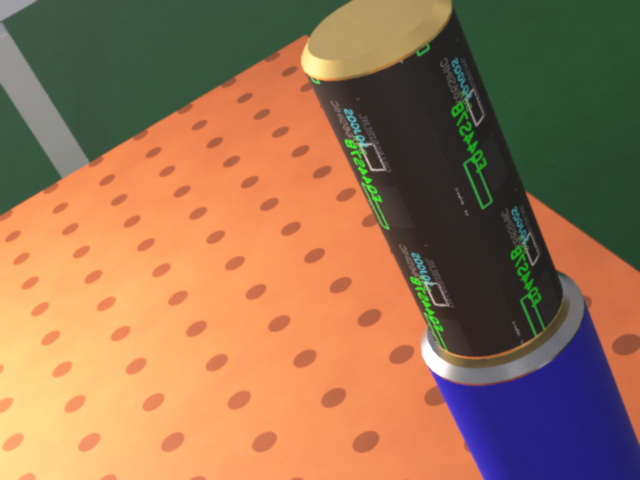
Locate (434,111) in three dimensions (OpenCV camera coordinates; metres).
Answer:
(0.037, -0.041, 0.380)

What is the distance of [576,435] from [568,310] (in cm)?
5.0

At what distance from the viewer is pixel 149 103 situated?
3.270 meters

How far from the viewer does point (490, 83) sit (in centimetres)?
259.2

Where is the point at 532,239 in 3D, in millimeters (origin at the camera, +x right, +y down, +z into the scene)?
(76, 0, 423)

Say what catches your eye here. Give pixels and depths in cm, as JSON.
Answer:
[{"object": "can", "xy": [436, 171], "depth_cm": 39.0}]

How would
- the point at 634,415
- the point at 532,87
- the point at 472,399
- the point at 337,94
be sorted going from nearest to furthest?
the point at 337,94 → the point at 472,399 → the point at 634,415 → the point at 532,87

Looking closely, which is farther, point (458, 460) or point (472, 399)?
point (458, 460)

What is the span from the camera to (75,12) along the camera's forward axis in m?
4.166

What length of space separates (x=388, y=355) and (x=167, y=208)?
15.37 inches

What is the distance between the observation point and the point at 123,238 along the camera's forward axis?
3.817ft

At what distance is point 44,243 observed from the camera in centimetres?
122.4

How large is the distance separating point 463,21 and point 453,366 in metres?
2.518

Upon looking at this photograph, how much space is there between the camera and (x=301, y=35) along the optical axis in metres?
3.211

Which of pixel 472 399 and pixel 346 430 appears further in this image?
pixel 346 430

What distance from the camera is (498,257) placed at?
413 mm

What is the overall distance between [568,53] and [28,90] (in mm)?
1190

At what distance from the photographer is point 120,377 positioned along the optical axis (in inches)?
38.49
